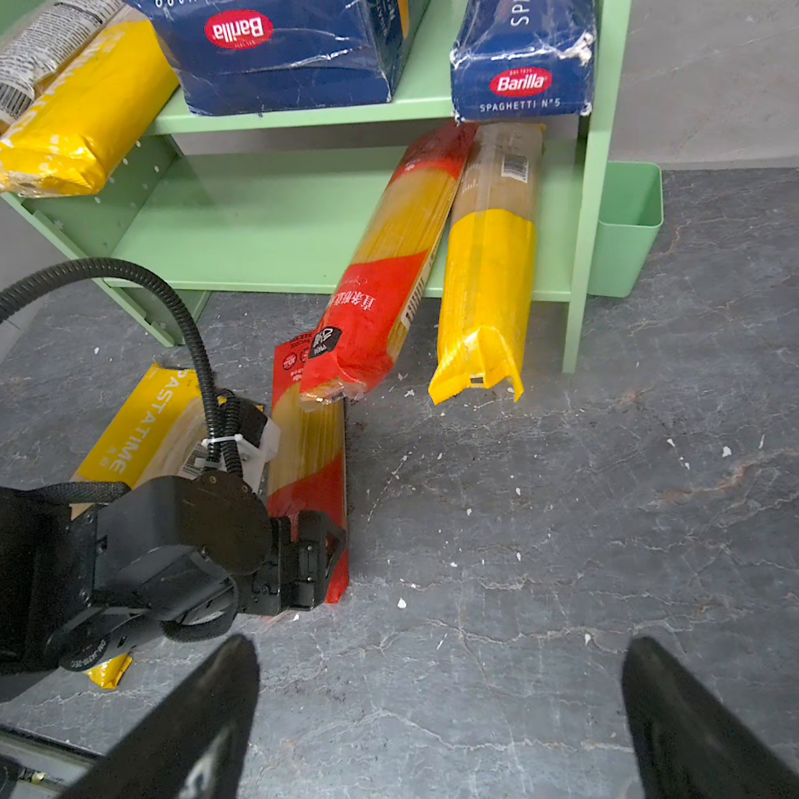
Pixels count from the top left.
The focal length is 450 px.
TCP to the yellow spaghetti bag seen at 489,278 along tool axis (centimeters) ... 27.5
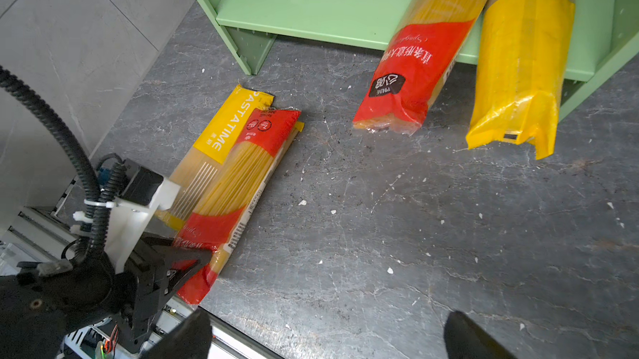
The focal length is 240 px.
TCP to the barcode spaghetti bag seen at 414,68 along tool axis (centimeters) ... 18.8
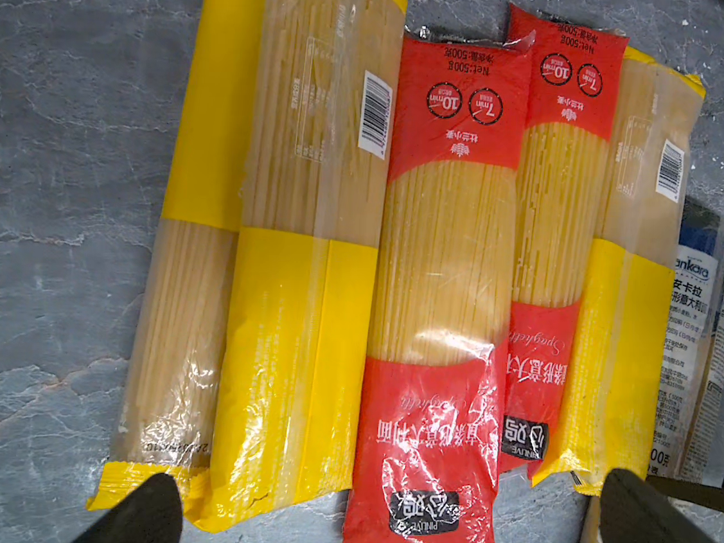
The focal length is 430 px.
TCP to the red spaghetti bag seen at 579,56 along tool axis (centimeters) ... 24.5
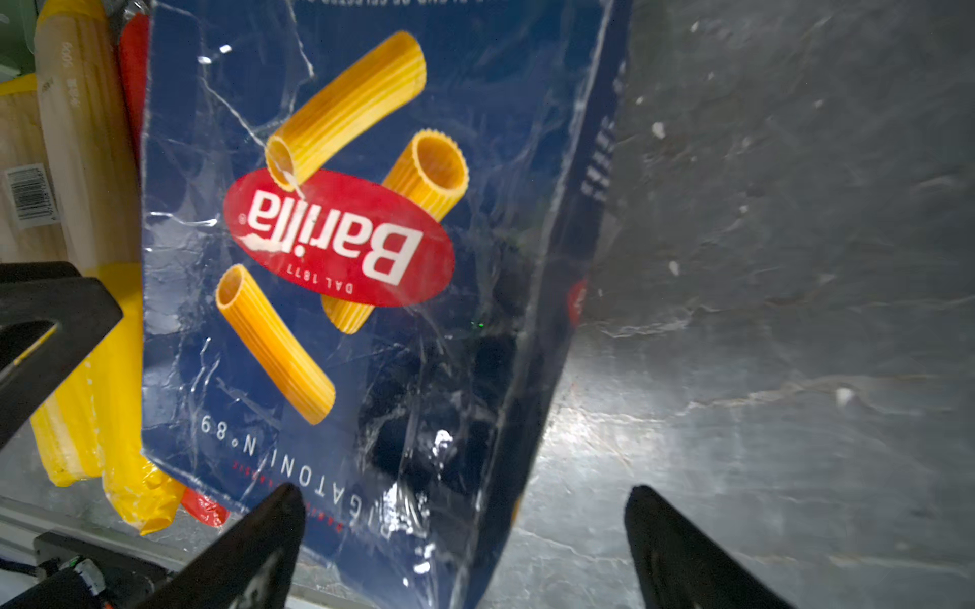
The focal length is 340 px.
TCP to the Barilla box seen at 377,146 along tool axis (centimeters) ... 4.0
